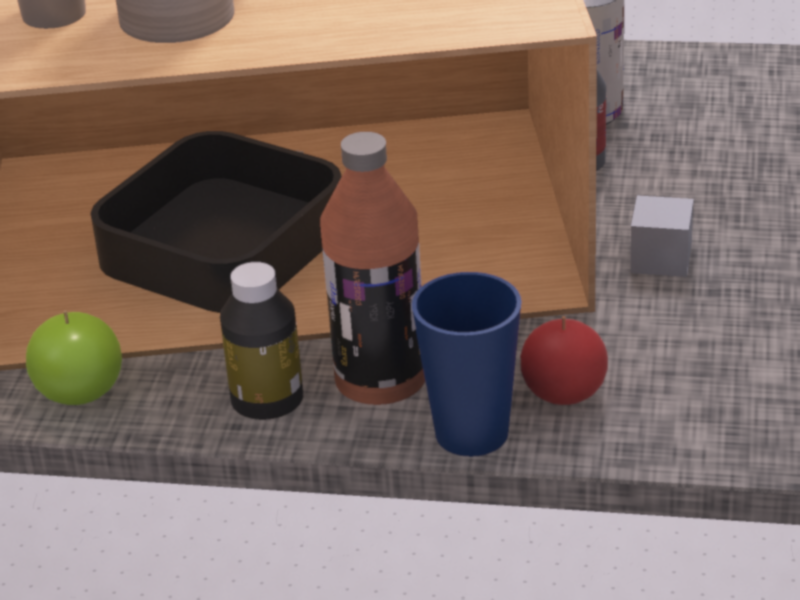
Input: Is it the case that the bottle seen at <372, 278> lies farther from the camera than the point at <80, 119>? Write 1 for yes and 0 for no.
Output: 0
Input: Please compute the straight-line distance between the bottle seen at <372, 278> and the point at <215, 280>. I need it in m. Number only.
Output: 0.18
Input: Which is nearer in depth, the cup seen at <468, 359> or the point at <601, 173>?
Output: cup seen at <468, 359>
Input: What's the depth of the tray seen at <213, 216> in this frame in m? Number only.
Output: 1.60
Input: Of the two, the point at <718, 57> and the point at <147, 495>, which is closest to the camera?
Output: point at <718, 57>
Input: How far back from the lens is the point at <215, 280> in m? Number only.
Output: 1.47
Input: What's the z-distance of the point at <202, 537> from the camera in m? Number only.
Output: 2.40
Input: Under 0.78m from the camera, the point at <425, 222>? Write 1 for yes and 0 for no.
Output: 0
